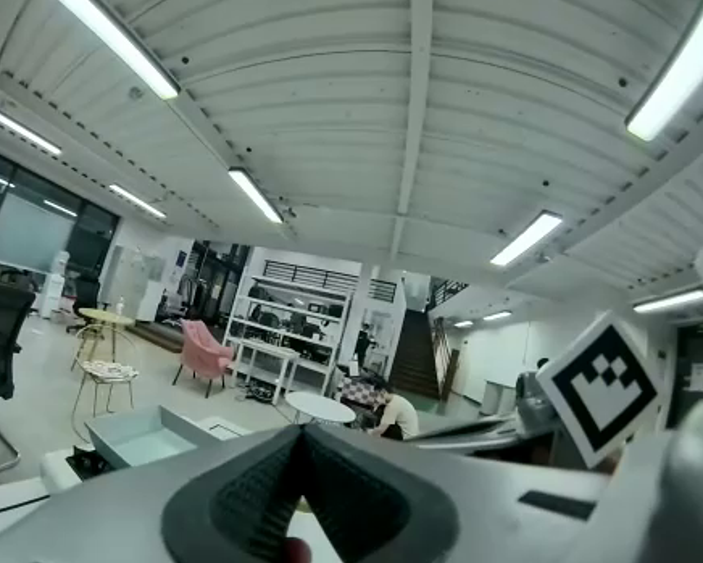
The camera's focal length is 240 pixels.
I'd like to know which is nearer the camera: pixel 358,207 or pixel 299,331.
pixel 358,207
quick q: pixel 308,307 farther from cam than pixel 329,162?
yes
Tell me the distance between the camera and pixel 168,437. (Unit: m)
0.29 m
Give me the range from the camera to pixel 242,415. (Unit: m)
2.27 m
How far into the scene is pixel 408,391, counting from the camera? (Unit: m)
4.82 m
